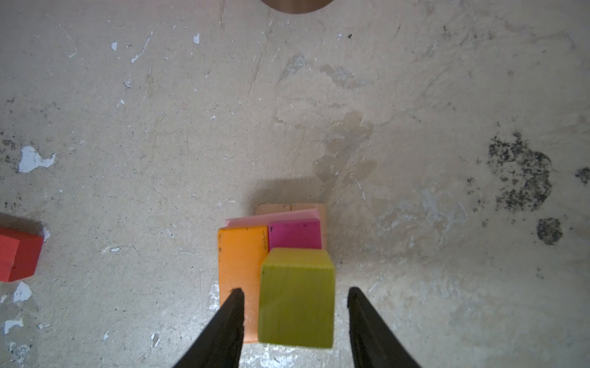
The yellow cube @ column 297, row 302 closer than the point at column 115, row 75? Answer yes or no.
yes
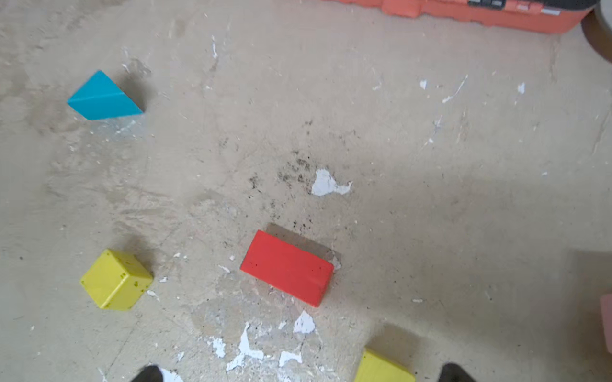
The red brick @ column 287, row 267 closer than the teal wedge @ column 105, row 96? Answer yes or no.
yes
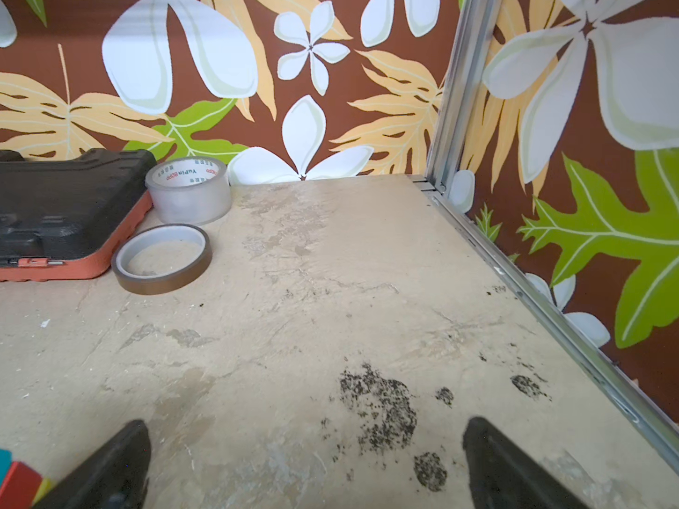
The point at column 609, row 229 closer than the point at column 477, row 368? Answer yes or no.
no
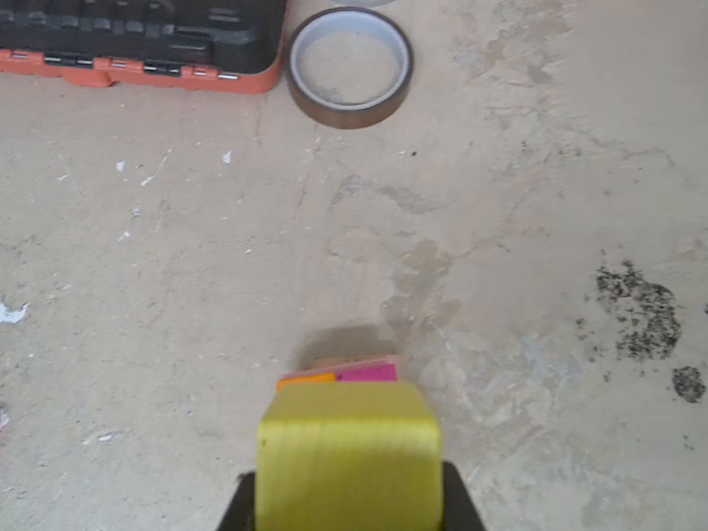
The yellow block @ column 346, row 509 closer than the brown tape roll @ column 351, row 68? Answer yes or no.
yes
